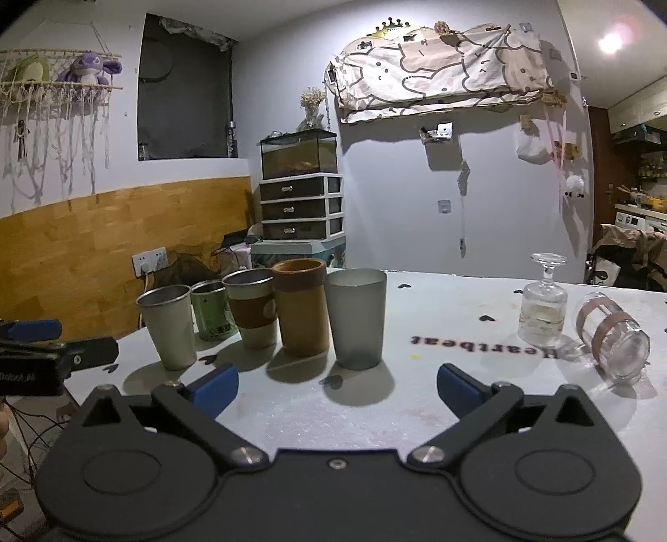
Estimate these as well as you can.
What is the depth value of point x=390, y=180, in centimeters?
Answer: 128.7 cm.
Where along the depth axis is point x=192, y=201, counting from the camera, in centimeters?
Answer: 125.3 cm.
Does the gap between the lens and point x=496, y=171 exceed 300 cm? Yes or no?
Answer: No.
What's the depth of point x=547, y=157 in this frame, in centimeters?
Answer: 95.2 cm.
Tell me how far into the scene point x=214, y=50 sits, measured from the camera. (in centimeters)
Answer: 126.8 cm.
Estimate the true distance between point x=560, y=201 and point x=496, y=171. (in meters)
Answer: 0.298 m.
